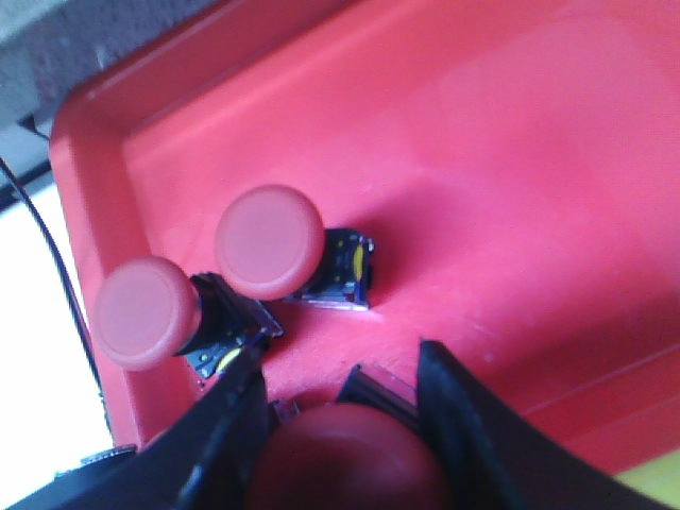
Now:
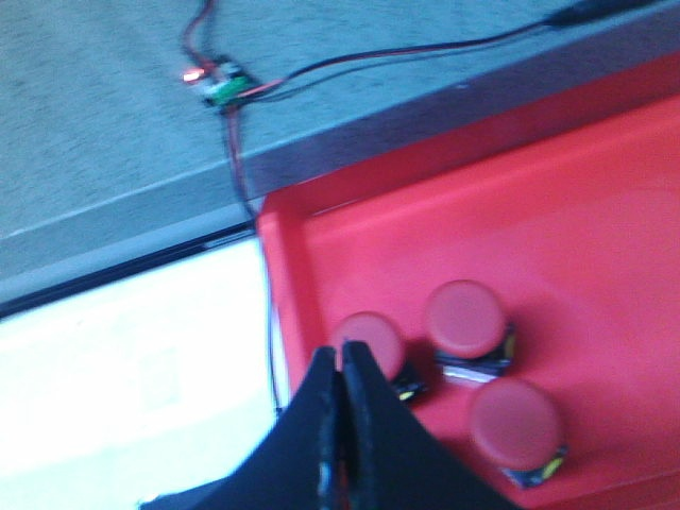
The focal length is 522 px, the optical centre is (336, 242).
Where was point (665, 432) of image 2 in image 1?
[579, 332]
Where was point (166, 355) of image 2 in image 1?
out of view
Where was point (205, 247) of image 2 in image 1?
[15, 196]
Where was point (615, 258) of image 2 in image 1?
[502, 111]
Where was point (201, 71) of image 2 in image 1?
out of view
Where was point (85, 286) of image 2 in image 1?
out of view
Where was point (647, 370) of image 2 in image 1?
[550, 253]
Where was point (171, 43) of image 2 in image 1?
out of view
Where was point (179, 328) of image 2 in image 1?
out of view
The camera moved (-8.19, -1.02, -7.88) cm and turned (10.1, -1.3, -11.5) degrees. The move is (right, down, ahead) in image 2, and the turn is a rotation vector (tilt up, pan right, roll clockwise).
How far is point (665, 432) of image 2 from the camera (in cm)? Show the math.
In image 1: (579, 332)
Lens distortion: small
Corrected for the turn = (579, 332) rotated by (-10.1, 1.3, 11.5) degrees = (574, 484)
Disparity in x = 574 - 665 = -91 px
Pixels from centre = 574 - 336 = 238 px
Depth = (focal length · move right - pixels from centre · move ahead) / disparity = (522 · (-8.19) - 238 · (-7.88)) / (-91) = (-4275.18 - (-1875.44)) / (-91) = -2399.74 / (-91) = 26.4 cm
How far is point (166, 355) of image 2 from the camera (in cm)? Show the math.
In image 1: out of view, so can't triangulate
Estimated depth ≈ 36.9 cm
